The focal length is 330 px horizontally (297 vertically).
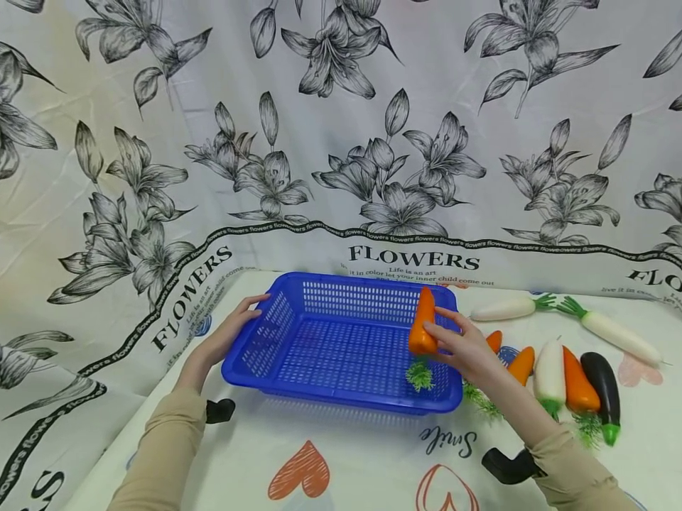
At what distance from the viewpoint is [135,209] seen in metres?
0.58

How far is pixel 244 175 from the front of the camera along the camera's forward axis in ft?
2.28

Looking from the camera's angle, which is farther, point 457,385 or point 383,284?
point 383,284

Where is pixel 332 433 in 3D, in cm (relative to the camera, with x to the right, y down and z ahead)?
(-1.1, 29.8, 50.5)

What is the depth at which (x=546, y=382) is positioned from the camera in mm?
519

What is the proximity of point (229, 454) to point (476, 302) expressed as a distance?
539mm

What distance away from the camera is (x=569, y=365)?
1.783 ft

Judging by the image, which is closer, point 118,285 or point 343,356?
point 118,285

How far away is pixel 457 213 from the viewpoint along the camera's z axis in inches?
26.05

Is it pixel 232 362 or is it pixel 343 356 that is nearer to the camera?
pixel 232 362

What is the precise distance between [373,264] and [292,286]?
21.4cm

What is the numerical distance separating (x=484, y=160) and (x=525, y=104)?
0.364 feet

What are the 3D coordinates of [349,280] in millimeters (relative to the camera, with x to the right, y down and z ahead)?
(17, 56, 661)

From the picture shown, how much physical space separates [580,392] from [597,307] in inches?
10.68

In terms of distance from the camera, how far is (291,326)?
67.8 cm

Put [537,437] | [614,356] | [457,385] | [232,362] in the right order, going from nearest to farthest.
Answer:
[537,437], [457,385], [232,362], [614,356]

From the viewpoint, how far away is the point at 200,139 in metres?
0.65

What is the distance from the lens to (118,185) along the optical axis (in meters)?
0.54

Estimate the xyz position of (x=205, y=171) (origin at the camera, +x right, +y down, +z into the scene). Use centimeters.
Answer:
(-26.4, -18.3, 68.2)

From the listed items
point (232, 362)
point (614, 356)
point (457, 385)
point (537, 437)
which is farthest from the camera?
point (614, 356)

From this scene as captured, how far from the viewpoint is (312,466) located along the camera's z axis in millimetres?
468

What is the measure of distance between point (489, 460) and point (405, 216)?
0.47 m

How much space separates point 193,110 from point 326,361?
549 millimetres
